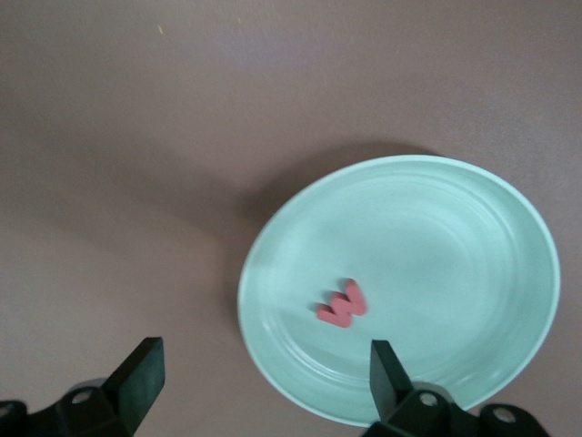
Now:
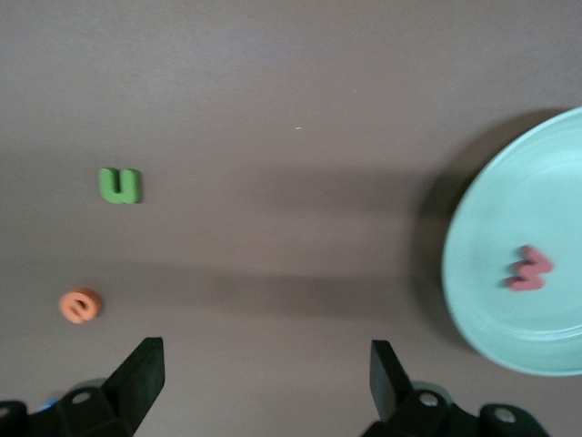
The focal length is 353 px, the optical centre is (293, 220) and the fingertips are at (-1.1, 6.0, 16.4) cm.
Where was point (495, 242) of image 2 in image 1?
[321, 262]
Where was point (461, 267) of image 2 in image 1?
[277, 270]
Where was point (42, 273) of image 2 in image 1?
out of view
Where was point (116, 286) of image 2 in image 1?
out of view
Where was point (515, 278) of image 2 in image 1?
[326, 306]
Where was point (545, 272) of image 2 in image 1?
[356, 314]
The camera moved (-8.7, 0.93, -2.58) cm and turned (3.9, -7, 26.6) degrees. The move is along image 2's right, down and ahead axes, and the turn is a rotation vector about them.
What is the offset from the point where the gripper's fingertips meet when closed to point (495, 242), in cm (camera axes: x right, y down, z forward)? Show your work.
Same point in image 1: (321, 262)
Lens distortion: small
With the camera's turn undone = (321, 262) rotated by (-3.9, 7, -26.6) degrees = (386, 259)
Disparity in x = 386 - 495 = -109 px
Pixels from centre = 386 - 293 = 93 px
Depth = (focal length · move right - pixels from centre · move ahead) / disparity = (353 · (-8.7) - 93 · (-2.58)) / (-109) = (-3071.1 - (-239.94)) / (-109) = -2831.16 / (-109) = 26.0 cm
Right of the camera = (x - centre x) · depth / focal length = (495 - 293) · 26.0 / 353 = 14.9 cm
Down from the camera = (y - centre y) · depth / focal length = (242 - 220) · 26.0 / 353 = 1.6 cm
From the fingertips = (right, down, depth) - fingertips = (14.9, 1.6, 26.0) - (-1.1, 6.0, 16.4) = (16.0, -4.4, 9.6) cm
Between the fingers? no
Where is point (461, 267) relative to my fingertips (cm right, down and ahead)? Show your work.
Same point in image 1: (277, 270)
Lens distortion: small
With the camera's turn undone = (277, 270) rotated by (-3.9, 7, -26.6) degrees = (349, 286)
Disparity in x = 349 - 461 = -112 px
Pixels from centre = 349 - 293 = 56 px
Depth = (focal length · move right - pixels from centre · move ahead) / disparity = (353 · (-8.7) - 56 · (-2.58)) / (-112) = (-3071.1 - (-144.48)) / (-112) = -2926.62 / (-112) = 26.1 cm
Right of the camera = (x - centre x) · depth / focal length = (461 - 293) · 26.1 / 353 = 12.4 cm
Down from the camera = (y - centre y) · depth / focal length = (267 - 220) · 26.1 / 353 = 3.5 cm
From the fingertips = (right, down, depth) - fingertips = (12.4, 3.5, 26.1) - (-1.1, 6.0, 16.4) = (13.5, -2.5, 9.7) cm
Between the fingers? no
